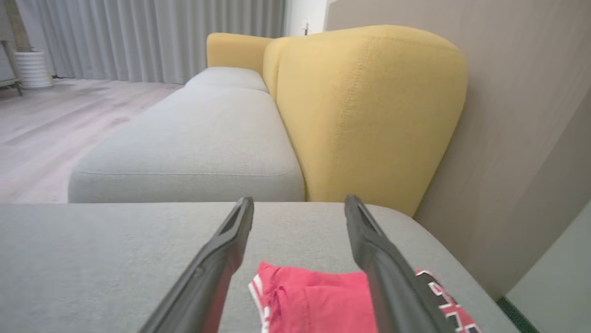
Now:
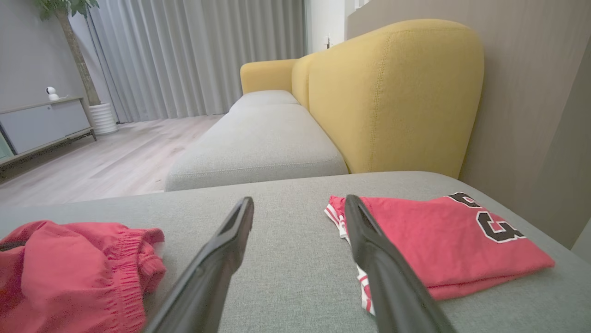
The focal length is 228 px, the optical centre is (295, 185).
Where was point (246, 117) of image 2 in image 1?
[198, 100]
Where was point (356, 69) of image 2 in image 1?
[326, 72]
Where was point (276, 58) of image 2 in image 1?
[250, 32]
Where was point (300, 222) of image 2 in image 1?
hidden
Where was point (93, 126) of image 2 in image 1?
[19, 77]
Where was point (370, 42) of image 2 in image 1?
[347, 43]
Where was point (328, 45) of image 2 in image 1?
[306, 31]
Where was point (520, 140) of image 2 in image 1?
[488, 186]
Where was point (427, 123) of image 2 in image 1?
[396, 151]
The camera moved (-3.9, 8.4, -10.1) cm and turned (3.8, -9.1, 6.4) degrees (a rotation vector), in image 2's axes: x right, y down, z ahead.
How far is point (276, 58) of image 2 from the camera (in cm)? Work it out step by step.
In image 1: (250, 32)
Lens distortion: small
Without the rotation = (250, 32) rotated by (-3.8, 9.1, -6.4) degrees = (273, 60)
Disparity in x = 273 - 276 = -3 px, too small to triangulate
Depth by eye ≈ 338.7 cm
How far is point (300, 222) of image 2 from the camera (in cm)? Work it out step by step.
In image 1: hidden, so can't triangulate
Depth by eye ≈ 32.3 cm
